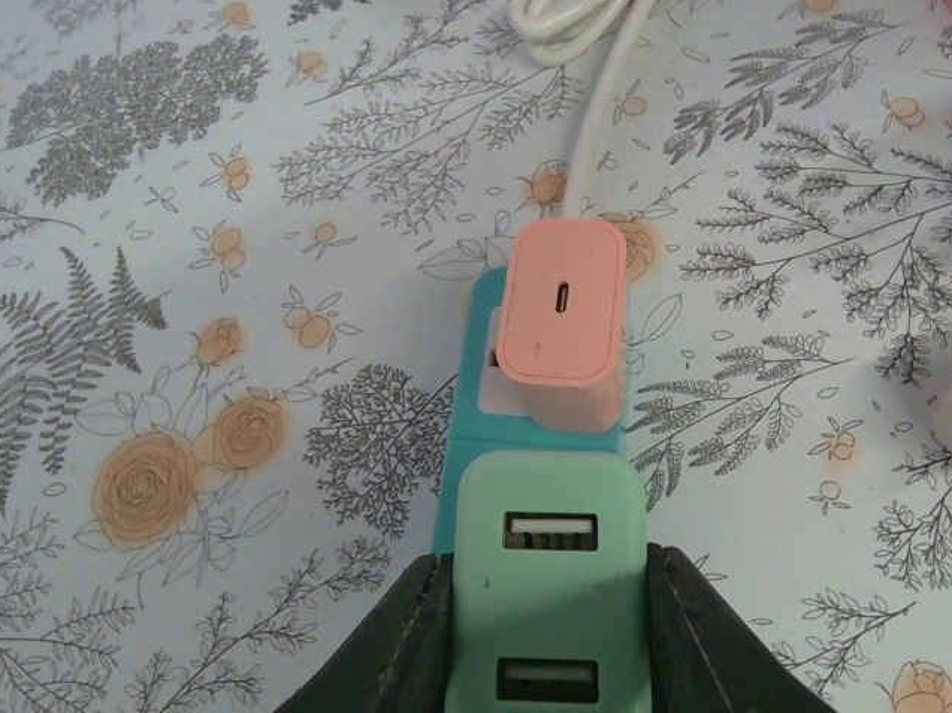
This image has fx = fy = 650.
Q: Trimming the image upward from its lower edge, which of the green adapter or the teal power strip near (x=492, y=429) is the first to be trimmed off?
(A) the teal power strip
(B) the green adapter
A: (B)
Q: A rangefinder aimed at the green adapter accidentally measured the teal power strip instead. Is the resulting reading for the green adapter too low or too high?
(A) too high
(B) too low
A: (A)
